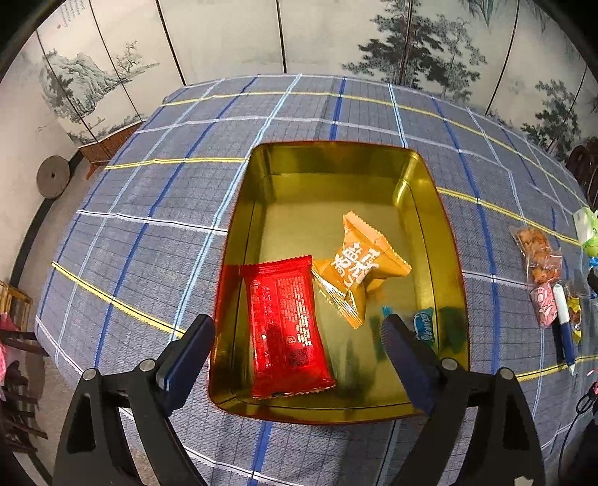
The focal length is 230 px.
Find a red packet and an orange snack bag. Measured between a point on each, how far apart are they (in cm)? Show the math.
Red packet: pixel (289, 358), depth ~ 15.9 cm
Orange snack bag: pixel (366, 258), depth ~ 15.5 cm
Gap across the image ~ 9.2 cm
Depth gap = 15.9 - 15.5 = 0.4 cm
Total distance = sqrt(gap across the image**2 + depth gap**2) = sqrt(9.2**2 + 0.4**2) = 9.2 cm
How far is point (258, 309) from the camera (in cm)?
17.6
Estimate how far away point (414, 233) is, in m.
0.215
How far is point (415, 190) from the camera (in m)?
0.223
